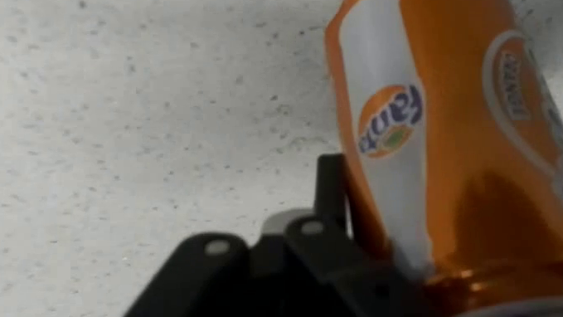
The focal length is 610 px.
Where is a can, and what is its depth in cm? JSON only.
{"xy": [448, 76], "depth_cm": 14.3}
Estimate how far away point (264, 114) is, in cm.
23.6
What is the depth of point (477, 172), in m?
0.129
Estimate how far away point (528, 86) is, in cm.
14.7
